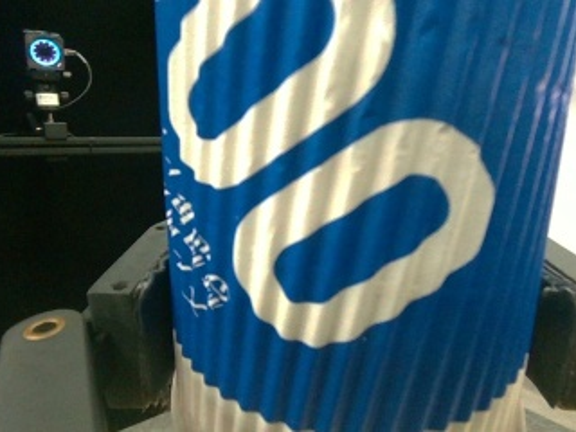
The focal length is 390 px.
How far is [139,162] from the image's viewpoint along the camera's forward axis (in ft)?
3.340

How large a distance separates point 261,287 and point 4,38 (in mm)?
1026

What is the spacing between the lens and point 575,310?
0.064m

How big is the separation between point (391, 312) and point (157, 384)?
0.047m

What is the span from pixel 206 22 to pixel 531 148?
0.045 m

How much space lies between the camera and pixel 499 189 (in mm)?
50

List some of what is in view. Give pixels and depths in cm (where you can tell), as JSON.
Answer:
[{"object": "lit ring", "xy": [44, 53]}, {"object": "cup", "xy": [353, 207], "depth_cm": 5.0}]

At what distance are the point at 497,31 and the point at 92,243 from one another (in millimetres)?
1087

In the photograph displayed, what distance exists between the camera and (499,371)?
61mm

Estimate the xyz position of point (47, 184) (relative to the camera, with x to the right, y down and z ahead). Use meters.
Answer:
(-0.548, -0.072, 0.910)

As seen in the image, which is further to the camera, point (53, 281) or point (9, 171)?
point (53, 281)

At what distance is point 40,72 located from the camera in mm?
864

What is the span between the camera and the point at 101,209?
993 millimetres

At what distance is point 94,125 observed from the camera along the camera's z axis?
0.947 m

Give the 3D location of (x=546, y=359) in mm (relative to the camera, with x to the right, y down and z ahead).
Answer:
(48, 27, 71)

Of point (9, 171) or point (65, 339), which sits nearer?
point (65, 339)

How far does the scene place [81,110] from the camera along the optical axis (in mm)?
927
